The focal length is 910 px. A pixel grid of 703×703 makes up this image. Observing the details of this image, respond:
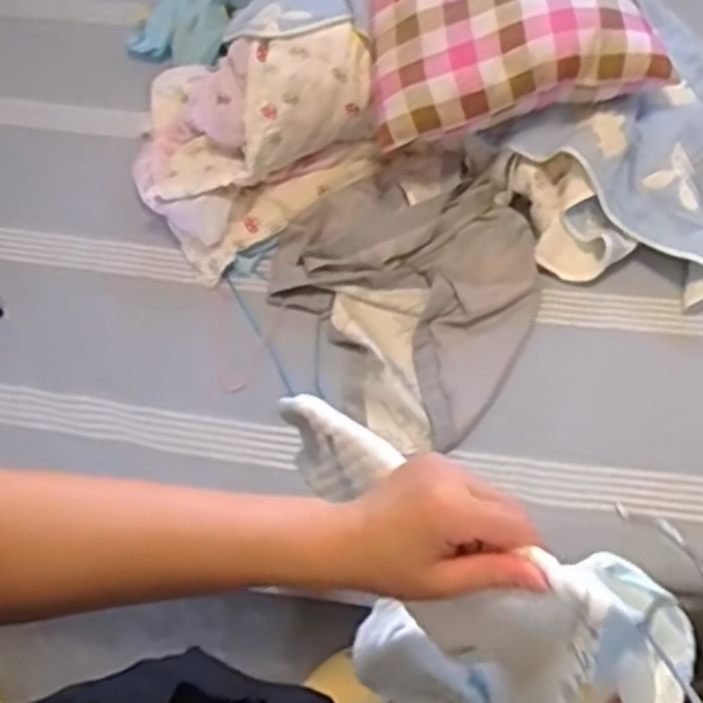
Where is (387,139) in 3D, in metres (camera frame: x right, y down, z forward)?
(0.045, -0.261, 1.110)

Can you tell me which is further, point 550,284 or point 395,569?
point 550,284

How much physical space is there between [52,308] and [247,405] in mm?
333

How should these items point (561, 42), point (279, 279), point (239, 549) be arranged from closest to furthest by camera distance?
point (239, 549)
point (561, 42)
point (279, 279)

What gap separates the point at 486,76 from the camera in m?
1.087

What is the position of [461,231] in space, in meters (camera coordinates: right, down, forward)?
(0.144, -0.157, 1.185)

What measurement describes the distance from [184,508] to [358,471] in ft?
0.418

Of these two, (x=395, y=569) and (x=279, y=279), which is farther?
(x=279, y=279)

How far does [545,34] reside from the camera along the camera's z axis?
1.084m

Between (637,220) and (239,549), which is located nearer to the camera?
(239,549)

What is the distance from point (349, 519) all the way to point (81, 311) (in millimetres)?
859

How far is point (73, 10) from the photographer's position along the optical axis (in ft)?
5.008

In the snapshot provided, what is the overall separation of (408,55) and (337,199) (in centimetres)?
22.4

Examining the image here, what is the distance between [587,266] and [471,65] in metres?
0.298

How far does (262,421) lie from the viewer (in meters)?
1.143

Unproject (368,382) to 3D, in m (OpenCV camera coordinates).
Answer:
(0.021, 0.038, 1.113)

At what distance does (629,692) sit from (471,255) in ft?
2.380

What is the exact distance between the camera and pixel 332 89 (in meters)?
1.171

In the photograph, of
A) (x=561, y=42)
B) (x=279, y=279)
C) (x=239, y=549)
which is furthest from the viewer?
(x=279, y=279)

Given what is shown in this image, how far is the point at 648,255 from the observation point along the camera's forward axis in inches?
45.01

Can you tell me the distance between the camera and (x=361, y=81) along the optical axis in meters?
1.179

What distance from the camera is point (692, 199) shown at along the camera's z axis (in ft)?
3.720

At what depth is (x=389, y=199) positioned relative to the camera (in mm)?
1190
